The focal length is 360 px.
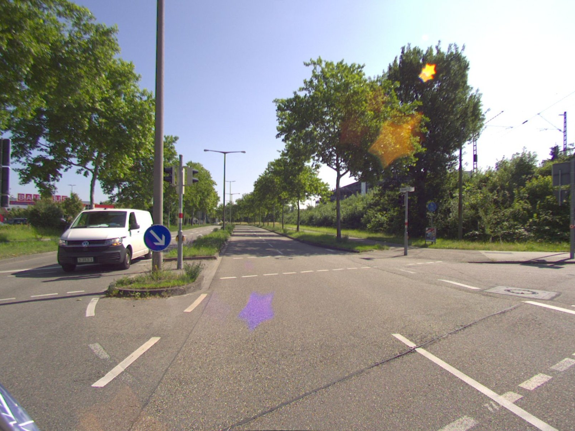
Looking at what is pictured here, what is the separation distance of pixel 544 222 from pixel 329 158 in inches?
603

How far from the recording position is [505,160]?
1276 inches

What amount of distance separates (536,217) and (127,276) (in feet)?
82.9

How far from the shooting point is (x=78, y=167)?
2580 centimetres

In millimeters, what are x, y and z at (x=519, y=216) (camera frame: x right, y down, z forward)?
(16629, 68, 26063)

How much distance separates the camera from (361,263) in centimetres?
1533

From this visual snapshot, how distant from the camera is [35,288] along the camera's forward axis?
787 cm

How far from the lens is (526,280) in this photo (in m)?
10.6

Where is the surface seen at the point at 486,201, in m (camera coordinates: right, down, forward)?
(15.32, -1.08, 27.92)

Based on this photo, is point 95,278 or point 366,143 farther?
point 366,143

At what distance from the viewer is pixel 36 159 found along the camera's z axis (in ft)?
76.4

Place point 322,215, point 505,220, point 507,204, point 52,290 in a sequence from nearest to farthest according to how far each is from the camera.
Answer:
point 52,290, point 505,220, point 507,204, point 322,215

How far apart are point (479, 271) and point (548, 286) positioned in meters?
3.38

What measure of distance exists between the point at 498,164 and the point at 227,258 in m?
31.2

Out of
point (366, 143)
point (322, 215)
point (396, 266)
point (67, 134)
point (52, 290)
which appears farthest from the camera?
point (322, 215)

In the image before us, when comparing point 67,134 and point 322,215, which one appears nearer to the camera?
point 67,134

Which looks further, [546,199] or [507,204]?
[507,204]

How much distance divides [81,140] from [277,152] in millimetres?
23647

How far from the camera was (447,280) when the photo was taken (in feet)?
34.5

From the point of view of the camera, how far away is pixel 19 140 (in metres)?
23.3

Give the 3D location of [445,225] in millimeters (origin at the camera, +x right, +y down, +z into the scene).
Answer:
(13407, 823, 30680)

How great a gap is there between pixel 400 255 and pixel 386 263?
459 cm

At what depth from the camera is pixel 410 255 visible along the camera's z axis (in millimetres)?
19453
